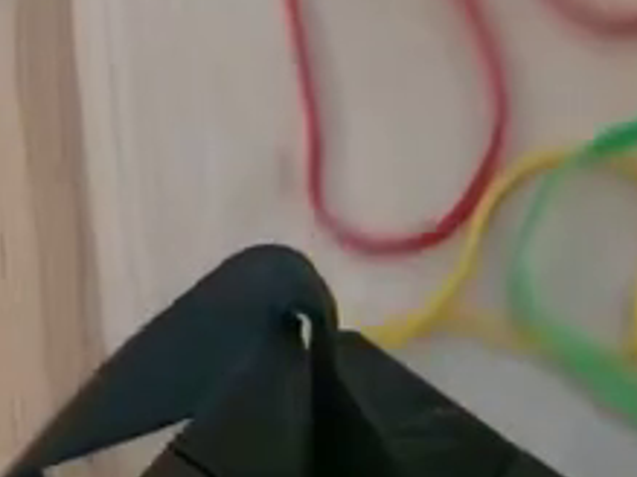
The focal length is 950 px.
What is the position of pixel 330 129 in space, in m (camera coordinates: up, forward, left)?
(0.019, 0.163, -0.002)

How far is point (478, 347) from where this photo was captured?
15.1cm

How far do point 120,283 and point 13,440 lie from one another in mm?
31

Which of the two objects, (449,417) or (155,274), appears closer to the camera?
(449,417)

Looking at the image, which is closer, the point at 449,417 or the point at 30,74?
the point at 449,417

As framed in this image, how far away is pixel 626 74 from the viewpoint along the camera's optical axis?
0.162 metres

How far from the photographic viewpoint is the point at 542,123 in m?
0.161

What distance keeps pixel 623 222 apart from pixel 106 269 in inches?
3.36

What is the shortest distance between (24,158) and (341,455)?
10.1cm

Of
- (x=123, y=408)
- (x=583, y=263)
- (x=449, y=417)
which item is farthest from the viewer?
(x=583, y=263)

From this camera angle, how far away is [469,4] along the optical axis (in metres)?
0.168

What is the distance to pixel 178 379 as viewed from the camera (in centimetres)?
11.9

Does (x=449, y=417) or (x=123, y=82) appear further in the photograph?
(x=123, y=82)

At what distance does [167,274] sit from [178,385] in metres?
0.042

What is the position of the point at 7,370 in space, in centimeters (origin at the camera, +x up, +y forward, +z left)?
(-2.2, 15.6, 5.3)

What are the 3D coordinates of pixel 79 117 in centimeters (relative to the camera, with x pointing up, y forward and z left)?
(2.2, 16.8, 4.4)

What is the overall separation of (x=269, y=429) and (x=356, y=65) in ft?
0.325

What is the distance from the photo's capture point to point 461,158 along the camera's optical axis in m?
0.160

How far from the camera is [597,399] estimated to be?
0.486 feet

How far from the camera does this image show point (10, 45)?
0.173 m

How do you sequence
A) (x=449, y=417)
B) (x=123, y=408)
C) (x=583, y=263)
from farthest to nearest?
(x=583, y=263) → (x=123, y=408) → (x=449, y=417)

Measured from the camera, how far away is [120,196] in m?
0.163

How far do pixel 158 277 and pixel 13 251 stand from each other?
2.7 centimetres
